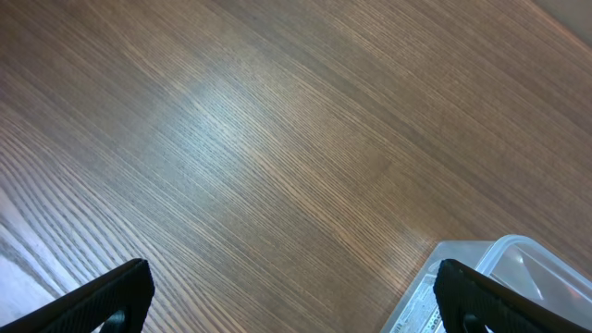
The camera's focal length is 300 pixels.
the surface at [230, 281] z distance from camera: 29 centimetres
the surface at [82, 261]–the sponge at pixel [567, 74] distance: no sponge visible
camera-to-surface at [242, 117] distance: 32 centimetres
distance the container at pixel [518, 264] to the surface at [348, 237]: 19 centimetres
